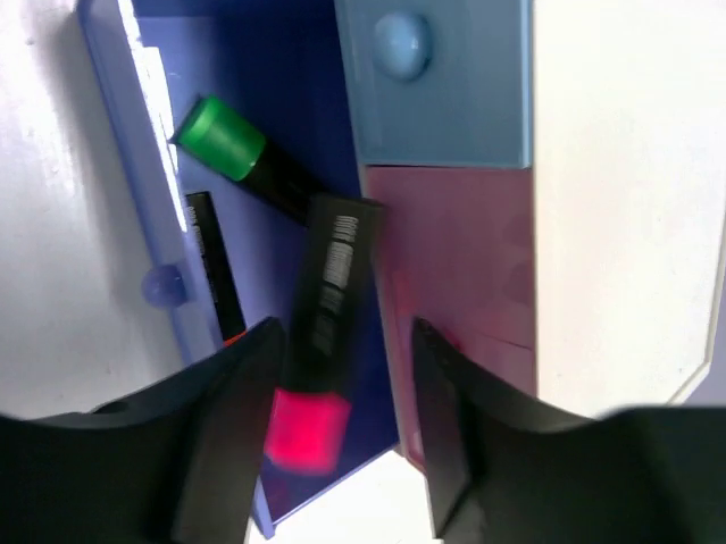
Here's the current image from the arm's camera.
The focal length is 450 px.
How far is point 291,23 to point 28,204? Answer in m. Just the number. -> 0.151
What's the depth of point 424,151 in this frame? Answer in m. Just the number. -> 0.147
I'm wondering how far point 358,258 is from point 561,123. Answer in m. Just the number. -> 0.075
